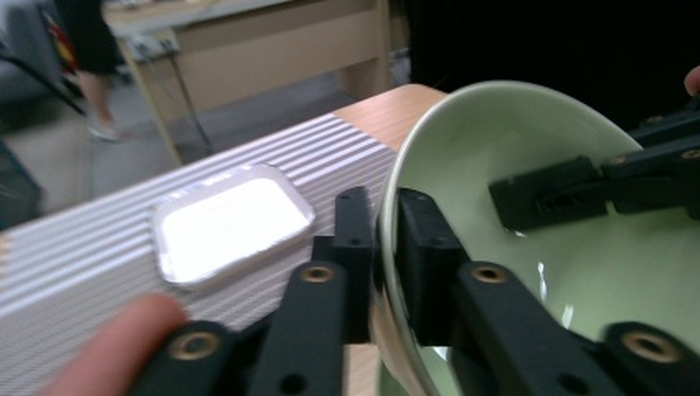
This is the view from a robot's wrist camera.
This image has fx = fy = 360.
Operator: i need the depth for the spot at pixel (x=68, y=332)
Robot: approx. 289 mm
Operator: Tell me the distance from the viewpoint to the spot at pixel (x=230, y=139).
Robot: approx. 1884 mm
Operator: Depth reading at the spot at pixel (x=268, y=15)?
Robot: approx. 1520 mm
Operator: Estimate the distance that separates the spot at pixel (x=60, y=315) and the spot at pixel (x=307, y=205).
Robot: approx. 234 mm
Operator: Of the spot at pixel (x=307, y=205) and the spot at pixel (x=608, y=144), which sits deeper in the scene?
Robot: the spot at pixel (x=307, y=205)
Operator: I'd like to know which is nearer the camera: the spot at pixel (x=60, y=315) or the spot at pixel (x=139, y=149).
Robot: the spot at pixel (x=60, y=315)
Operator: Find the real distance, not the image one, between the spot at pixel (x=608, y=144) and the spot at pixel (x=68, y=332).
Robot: approx. 383 mm
